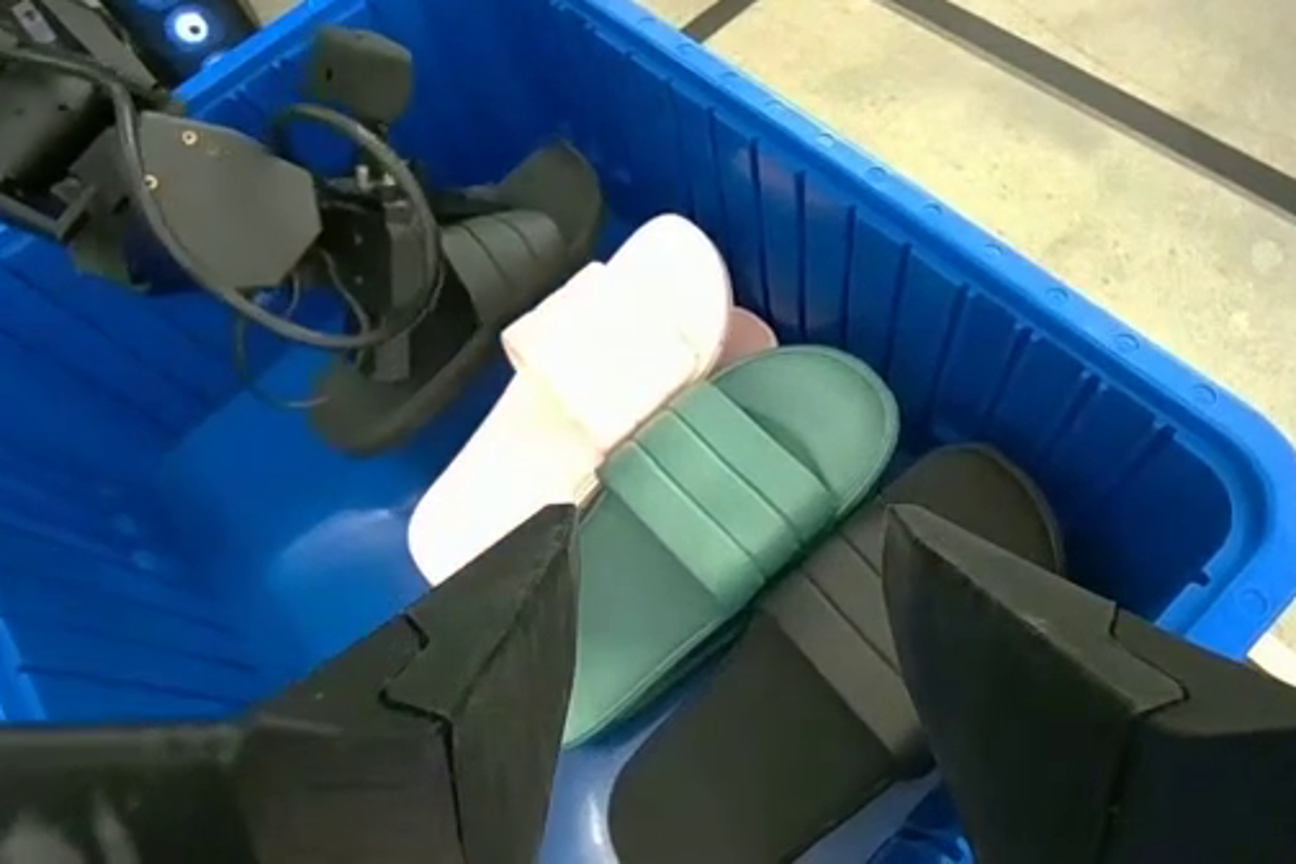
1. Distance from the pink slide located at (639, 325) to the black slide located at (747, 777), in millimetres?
Roughly 228 mm.
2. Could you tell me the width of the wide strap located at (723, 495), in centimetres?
Roughly 9.4 cm.
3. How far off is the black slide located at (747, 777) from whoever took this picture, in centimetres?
Roughly 37.5 cm.
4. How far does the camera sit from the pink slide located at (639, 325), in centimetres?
Roughly 45.0 cm.
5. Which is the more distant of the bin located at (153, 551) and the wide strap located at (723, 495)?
The bin.
